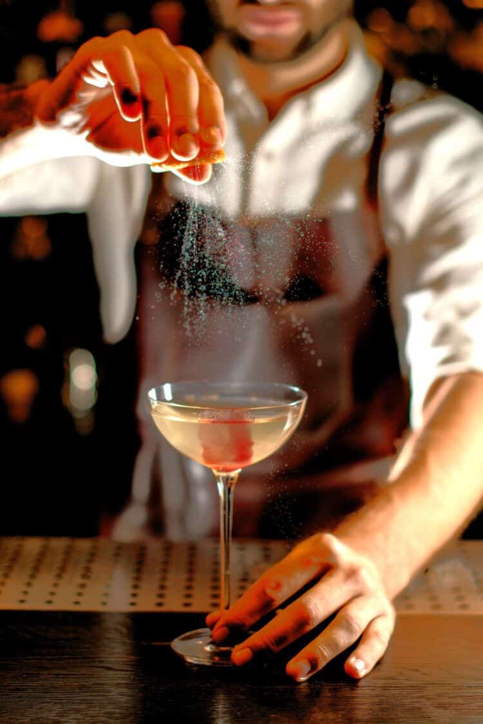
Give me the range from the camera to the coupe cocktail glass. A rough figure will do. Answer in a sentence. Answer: It's 79 centimeters away.
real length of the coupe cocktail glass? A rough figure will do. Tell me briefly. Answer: 17 centimeters or so.
